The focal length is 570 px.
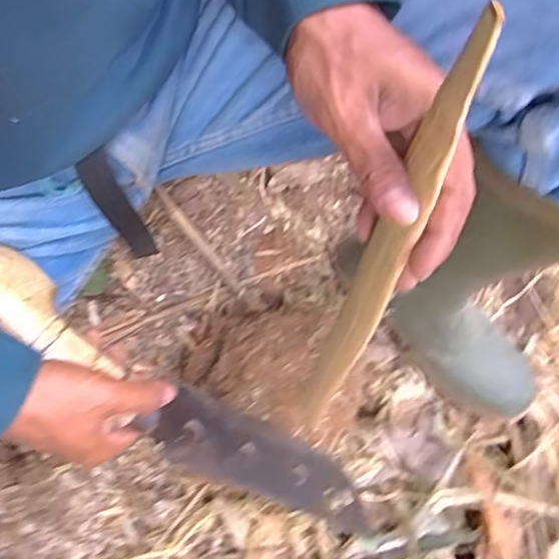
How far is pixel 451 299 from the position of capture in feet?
1.778

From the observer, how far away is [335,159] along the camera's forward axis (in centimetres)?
65.8

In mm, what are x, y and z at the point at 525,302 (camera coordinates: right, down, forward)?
(277, 21, 690)

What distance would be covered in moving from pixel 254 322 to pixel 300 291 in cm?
11.4

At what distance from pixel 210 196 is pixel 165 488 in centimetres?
29.2

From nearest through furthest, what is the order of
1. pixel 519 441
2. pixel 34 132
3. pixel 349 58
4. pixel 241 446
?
pixel 349 58 < pixel 34 132 < pixel 241 446 < pixel 519 441

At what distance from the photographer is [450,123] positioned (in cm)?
23.3

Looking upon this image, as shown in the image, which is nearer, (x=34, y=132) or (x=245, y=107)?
(x=34, y=132)

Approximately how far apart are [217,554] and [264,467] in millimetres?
184

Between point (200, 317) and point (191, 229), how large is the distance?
0.295 feet

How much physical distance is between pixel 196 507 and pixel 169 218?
284mm

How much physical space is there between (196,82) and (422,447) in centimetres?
44.9

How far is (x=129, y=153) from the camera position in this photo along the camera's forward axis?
0.368 metres

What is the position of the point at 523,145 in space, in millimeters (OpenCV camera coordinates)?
(131, -74, 316)

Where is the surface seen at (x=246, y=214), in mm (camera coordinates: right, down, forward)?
(-37, -71, 603)

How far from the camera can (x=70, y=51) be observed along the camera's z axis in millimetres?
262

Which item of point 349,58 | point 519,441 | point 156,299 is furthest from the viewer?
point 519,441

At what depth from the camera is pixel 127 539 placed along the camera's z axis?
0.562 meters

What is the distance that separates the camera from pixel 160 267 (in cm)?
57.5

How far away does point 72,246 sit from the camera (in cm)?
44.7

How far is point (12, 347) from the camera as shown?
1.139ft

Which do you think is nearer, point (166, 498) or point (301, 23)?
point (301, 23)

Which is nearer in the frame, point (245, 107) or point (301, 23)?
point (301, 23)
